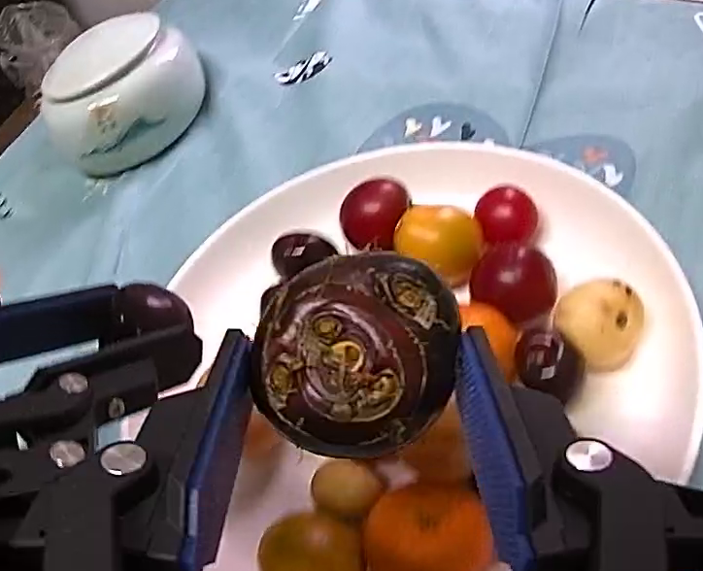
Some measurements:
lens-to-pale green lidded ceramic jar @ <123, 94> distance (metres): 0.385
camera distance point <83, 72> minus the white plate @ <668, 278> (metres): 0.161
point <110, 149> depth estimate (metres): 0.403
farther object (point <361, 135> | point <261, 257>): point <361, 135>
